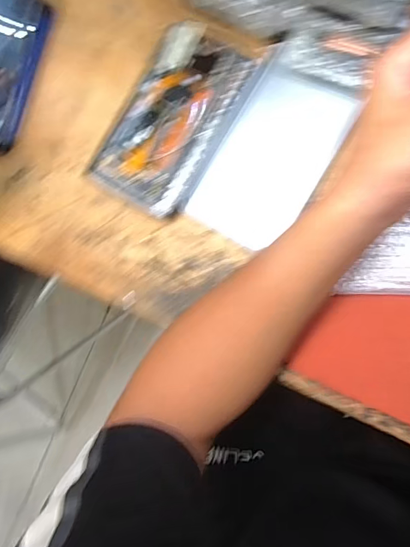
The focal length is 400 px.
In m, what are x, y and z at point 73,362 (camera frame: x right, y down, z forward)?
(-0.338, 0.230, 1.150)

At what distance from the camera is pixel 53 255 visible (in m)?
0.421

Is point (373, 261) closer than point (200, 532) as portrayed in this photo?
No

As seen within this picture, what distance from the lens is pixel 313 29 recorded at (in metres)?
0.312

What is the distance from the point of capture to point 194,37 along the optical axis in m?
0.370

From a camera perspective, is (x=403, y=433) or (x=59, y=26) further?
(x=59, y=26)

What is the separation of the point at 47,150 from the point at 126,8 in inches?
6.61

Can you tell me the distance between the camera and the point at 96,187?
40.5cm

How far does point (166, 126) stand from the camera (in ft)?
1.213

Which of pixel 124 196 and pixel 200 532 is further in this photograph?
pixel 124 196

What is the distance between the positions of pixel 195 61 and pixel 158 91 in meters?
0.045

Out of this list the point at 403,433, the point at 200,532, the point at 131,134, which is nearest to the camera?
the point at 200,532

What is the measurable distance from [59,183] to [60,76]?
11.4 cm

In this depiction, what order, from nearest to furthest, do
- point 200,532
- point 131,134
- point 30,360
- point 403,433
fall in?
point 200,532 < point 403,433 < point 131,134 < point 30,360

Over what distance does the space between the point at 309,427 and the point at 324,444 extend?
24 millimetres

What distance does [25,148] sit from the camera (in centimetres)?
43.9

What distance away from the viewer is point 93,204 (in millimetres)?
410

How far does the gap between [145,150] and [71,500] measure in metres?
0.273

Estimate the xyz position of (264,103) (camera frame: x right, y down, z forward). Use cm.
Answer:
(5.7, -16.0, 36.5)

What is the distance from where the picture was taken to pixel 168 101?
0.368 metres

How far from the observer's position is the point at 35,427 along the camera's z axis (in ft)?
3.767

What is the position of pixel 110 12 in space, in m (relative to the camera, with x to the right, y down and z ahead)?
(-0.095, -0.271, 0.419)

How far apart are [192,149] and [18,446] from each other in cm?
105.4
